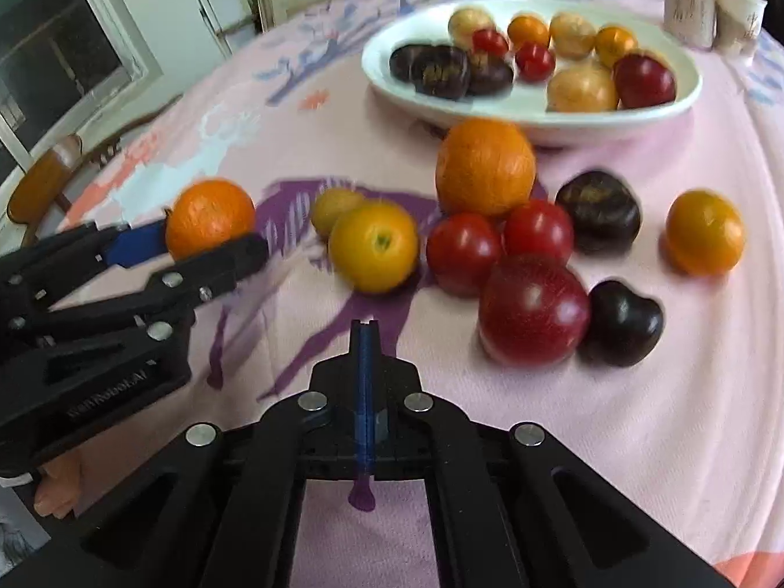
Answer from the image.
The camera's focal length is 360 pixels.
Question: checking depth order, the mandarin at x=210, y=216 or the dark heart-shaped fruit at x=625, y=321 nearer the camera?
Answer: The dark heart-shaped fruit

Question: The yellow-orange fruit at x=374, y=246: how wide? Report lengths in cm.
Answer: About 3.6 cm

